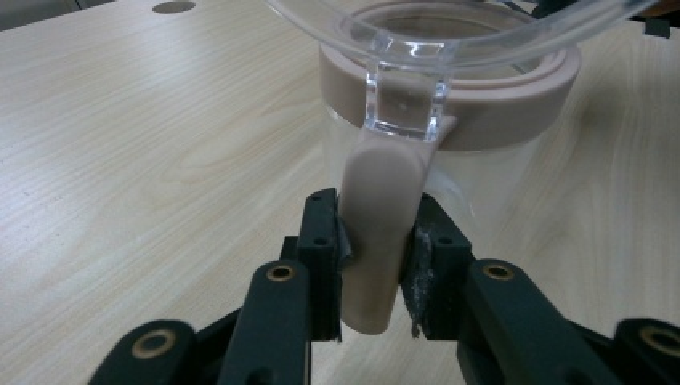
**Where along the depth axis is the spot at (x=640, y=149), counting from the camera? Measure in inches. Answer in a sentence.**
The spot at (x=640, y=149) lies at roughly 8.7 inches from the camera.

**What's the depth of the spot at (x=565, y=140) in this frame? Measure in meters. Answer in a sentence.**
The spot at (x=565, y=140) sits 0.227 meters from the camera.

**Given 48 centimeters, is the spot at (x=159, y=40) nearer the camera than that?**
yes

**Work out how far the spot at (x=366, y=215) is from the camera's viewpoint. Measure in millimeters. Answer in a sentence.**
The distance from the camera to the spot at (x=366, y=215) is 73 millimeters.

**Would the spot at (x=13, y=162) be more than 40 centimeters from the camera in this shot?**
no

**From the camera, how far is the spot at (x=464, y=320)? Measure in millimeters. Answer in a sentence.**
From the viewpoint of this photo, the spot at (x=464, y=320) is 73 millimeters away.

